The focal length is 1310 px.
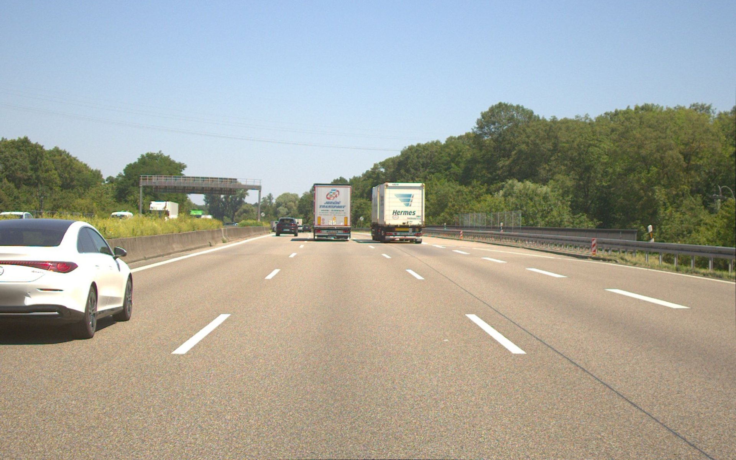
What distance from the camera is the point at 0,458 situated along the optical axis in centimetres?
829

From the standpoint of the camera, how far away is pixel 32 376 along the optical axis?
12488mm

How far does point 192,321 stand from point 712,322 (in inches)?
307

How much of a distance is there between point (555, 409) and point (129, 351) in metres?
6.03

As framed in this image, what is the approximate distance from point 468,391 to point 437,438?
245 cm

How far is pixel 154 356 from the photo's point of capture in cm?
1437

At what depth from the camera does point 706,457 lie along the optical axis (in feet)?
27.4

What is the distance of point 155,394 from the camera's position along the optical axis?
1129 cm

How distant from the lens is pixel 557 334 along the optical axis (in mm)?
17347

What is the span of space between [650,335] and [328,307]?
21.3 ft

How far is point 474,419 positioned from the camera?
9997mm

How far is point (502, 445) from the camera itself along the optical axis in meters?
8.93

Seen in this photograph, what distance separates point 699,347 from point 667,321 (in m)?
4.01

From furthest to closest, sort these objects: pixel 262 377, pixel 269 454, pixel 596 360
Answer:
pixel 596 360, pixel 262 377, pixel 269 454

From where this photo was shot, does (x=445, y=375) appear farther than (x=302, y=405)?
Yes

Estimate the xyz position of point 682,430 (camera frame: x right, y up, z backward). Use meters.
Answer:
(2.30, -1.48, -9.54)

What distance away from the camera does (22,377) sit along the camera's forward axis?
40.6 feet

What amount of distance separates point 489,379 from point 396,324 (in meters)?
6.25

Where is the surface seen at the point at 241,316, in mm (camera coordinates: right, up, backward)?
(-1903, -1386, -20125)

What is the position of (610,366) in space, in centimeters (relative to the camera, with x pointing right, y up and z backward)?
(252, -145, -1356)

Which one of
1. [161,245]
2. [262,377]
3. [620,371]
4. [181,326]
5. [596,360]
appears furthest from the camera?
[161,245]

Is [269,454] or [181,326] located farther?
[181,326]

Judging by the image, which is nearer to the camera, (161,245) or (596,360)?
(596,360)
